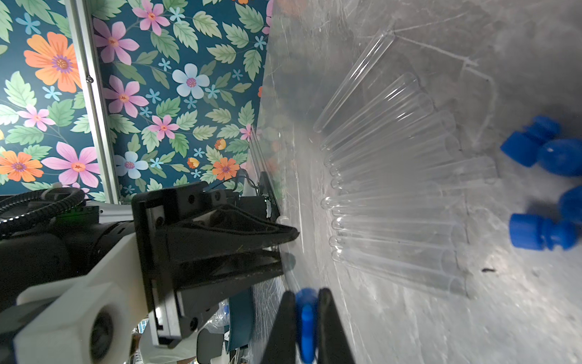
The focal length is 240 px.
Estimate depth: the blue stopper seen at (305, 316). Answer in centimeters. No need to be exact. It's about 8 cm away.
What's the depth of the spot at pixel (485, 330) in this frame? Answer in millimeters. 137 mm from the camera.
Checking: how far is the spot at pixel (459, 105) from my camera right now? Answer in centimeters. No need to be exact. 15 cm or so.
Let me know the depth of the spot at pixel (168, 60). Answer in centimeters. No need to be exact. I'd estimate 61 cm.
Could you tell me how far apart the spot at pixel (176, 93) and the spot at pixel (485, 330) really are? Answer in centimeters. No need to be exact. Roughly 74 cm.
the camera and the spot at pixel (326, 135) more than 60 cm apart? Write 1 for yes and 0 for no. 0
